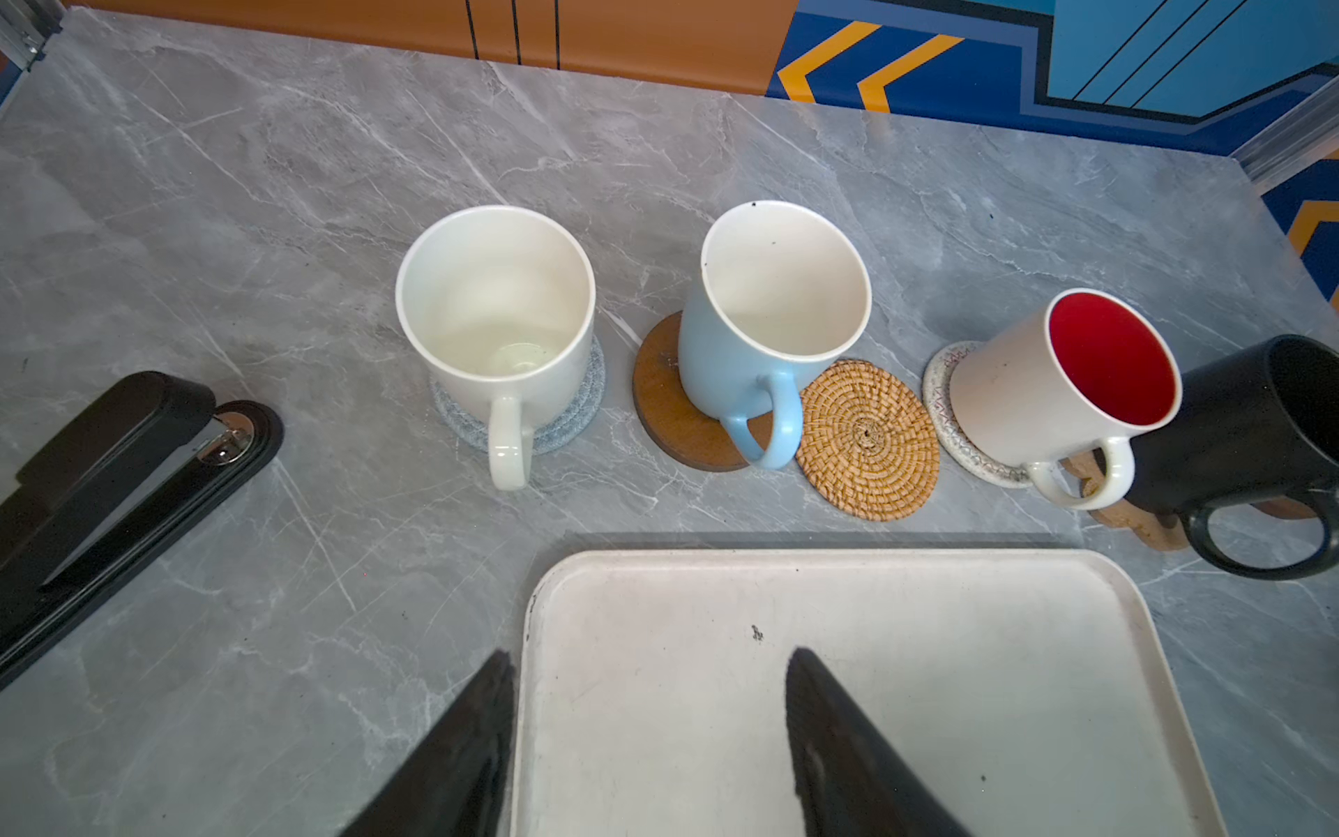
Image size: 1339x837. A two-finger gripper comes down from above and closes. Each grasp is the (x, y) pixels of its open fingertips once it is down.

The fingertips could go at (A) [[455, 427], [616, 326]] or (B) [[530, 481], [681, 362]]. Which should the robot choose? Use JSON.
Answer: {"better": "A", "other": "finger_hits_object"}

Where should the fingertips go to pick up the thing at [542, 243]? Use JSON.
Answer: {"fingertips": [[432, 399], [601, 306]]}

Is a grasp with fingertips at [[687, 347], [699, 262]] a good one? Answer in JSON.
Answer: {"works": false, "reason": "finger_hits_object"}

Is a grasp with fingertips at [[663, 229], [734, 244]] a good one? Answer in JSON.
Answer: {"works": false, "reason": "finger_hits_object"}

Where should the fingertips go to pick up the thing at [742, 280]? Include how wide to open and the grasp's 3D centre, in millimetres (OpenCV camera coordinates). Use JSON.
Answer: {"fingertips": [[674, 303], [836, 379]], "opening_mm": 90, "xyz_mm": [52, -33, 239]}

